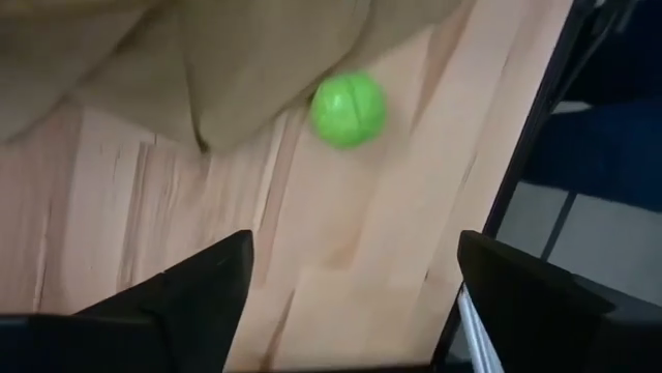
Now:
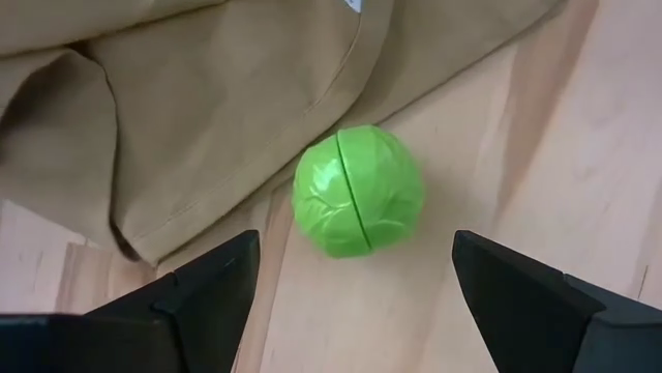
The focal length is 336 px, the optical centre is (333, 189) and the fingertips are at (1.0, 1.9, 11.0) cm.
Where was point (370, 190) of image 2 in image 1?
[365, 111]
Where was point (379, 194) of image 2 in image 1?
[369, 114]
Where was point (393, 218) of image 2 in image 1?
[372, 127]
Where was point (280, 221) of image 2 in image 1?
[293, 128]
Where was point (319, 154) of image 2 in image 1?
[333, 90]
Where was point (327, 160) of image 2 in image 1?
[341, 93]
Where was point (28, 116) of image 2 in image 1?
[130, 44]
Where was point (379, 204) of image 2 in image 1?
[368, 119]
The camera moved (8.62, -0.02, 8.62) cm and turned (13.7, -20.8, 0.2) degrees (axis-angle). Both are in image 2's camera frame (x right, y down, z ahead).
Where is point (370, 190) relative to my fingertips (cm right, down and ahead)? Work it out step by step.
In image 1: (365, 111)
Lens distortion: small
Without the rotation = (365, 111) rotated by (-13.7, 20.8, -0.2) degrees = (496, 189)
Shift in x = 496 - 370 = 126 px
Pixels from centre = 496 - 333 = 163 px
Depth = (focal length * move right - pixels from centre * move ahead) / shift = (336 * 8.62 - 163 * 8.62) / 126 = (2896.32 - 1405.06) / 126 = 1491.26 / 126 = 11.8 cm
Right of the camera = (x - centre x) * depth / focal length = (370 - 333) * 11.8 / 336 = 1.3 cm
Down from the camera = (y - centre y) * depth / focal length = (190 - 189) * 11.8 / 336 = 0.0 cm
From the fingertips = (right, down, depth) - fingertips = (1.3, 0.0, 11.8) - (1.0, 1.9, 11.0) = (0.3, -1.9, 0.8) cm
Is that point where the fingertips would close? maybe
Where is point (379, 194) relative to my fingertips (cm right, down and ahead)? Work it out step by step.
In image 1: (369, 114)
Lens distortion: small
Without the rotation = (369, 114) rotated by (-13.7, 20.8, -0.2) degrees = (501, 192)
Shift in x = 501 - 379 = 122 px
Pixels from centre = 501 - 333 = 168 px
Depth = (focal length * move right - pixels from centre * move ahead) / shift = (336 * 8.62 - 168 * 8.62) / 122 = (2896.32 - 1448.16) / 122 = 1448.16 / 122 = 11.9 cm
Right of the camera = (x - centre x) * depth / focal length = (379 - 333) * 11.9 / 336 = 1.6 cm
Down from the camera = (y - centre y) * depth / focal length = (194 - 189) * 11.9 / 336 = 0.2 cm
From the fingertips = (right, down, depth) - fingertips = (1.6, 0.2, 11.9) - (1.0, 1.9, 11.0) = (0.6, -1.7, 0.9) cm
Is that point where the fingertips would close? maybe
